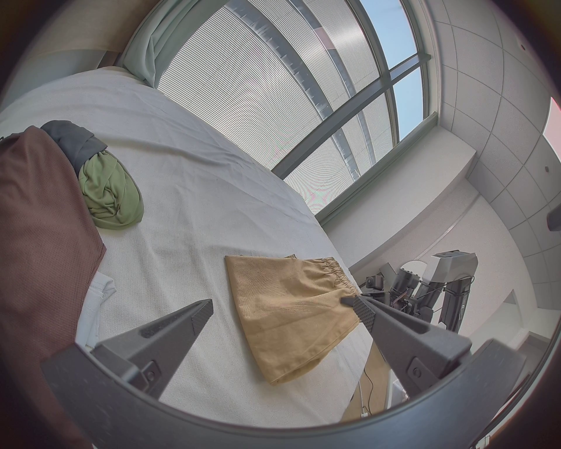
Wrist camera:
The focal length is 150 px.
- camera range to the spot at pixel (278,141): 51 inches.
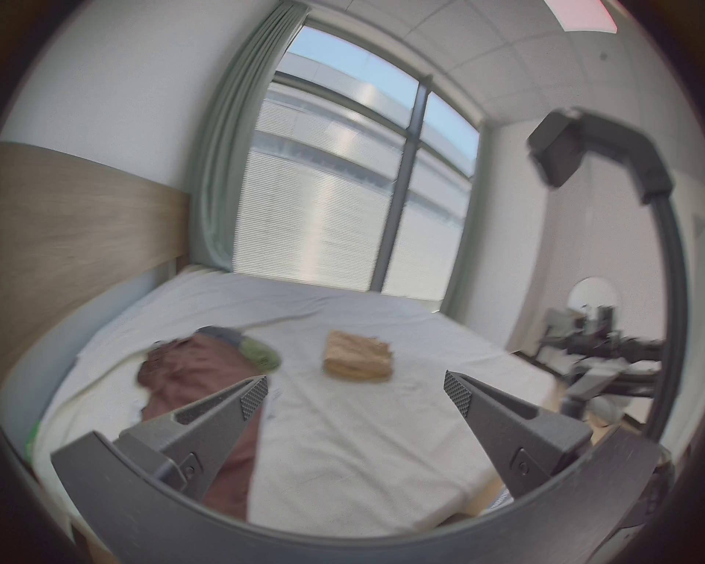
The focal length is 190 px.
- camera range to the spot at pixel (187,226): 38 inches.
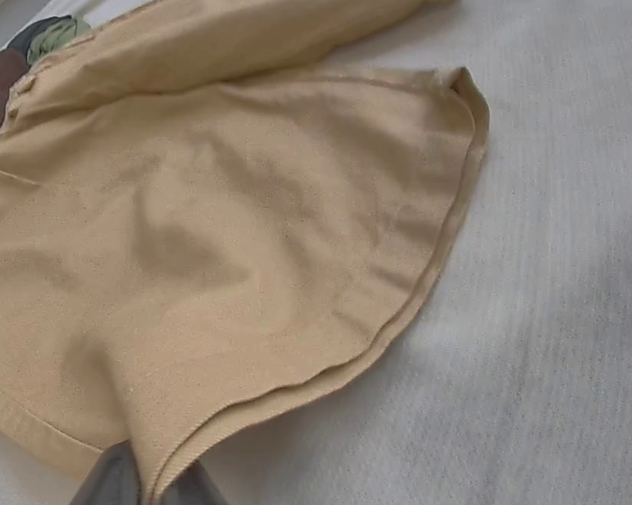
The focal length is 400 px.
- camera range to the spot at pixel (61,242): 8 inches.
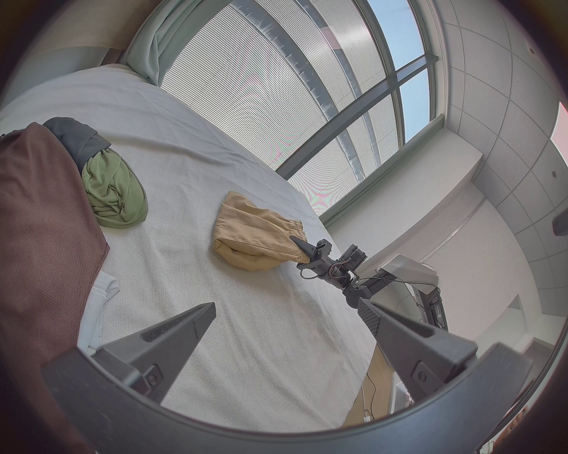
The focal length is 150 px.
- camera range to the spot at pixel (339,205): 81 inches.
